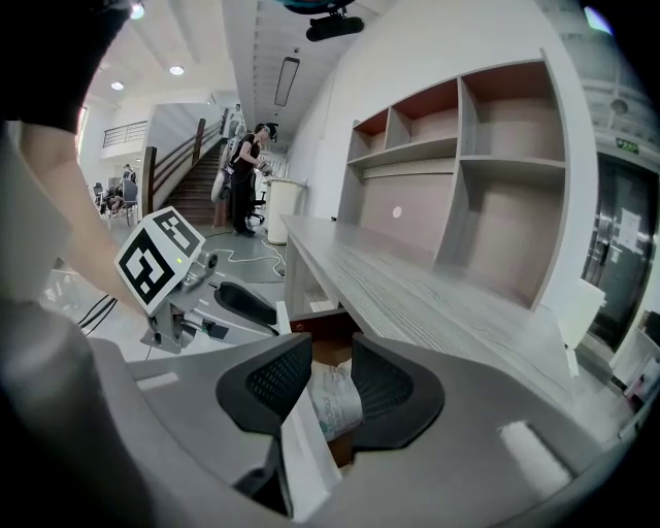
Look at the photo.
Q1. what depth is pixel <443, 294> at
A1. ~7 inches

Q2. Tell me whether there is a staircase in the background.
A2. Yes, a staircase with a railing is visible in the background.

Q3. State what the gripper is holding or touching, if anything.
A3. Possibly the edge of an open drawer

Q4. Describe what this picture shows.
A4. A wide-angle view from a gripper shows its dark fingers at an open drawer holding a pale package, under a grey wood-grain desk with shelves, with a person standing near a staircase in the background.

